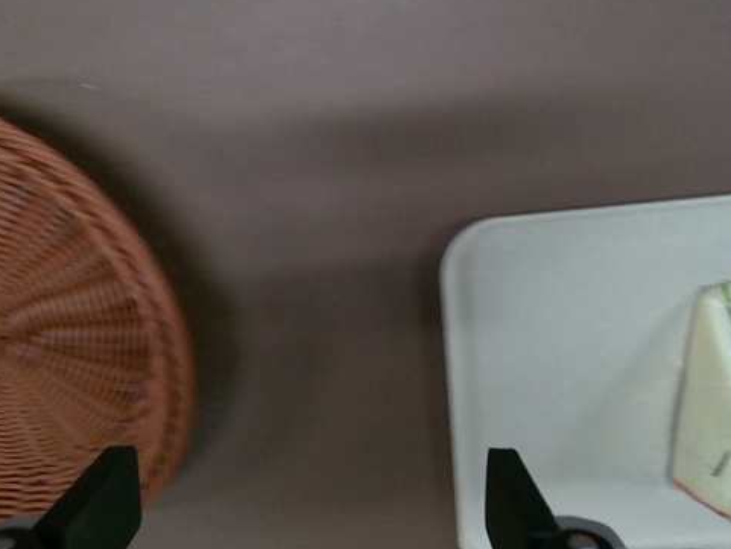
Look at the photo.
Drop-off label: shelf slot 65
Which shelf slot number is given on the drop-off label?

Slot 65

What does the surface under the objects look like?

It is a plain, smooth-looking surface in a dull greyish brown.

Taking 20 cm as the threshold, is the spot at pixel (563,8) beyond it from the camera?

Yes.

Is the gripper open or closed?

The gripper is open, with a wide gap between its two fingers.

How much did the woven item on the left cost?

The photo can't show what it cost, so I can't tell.

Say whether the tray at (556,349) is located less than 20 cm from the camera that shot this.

No.

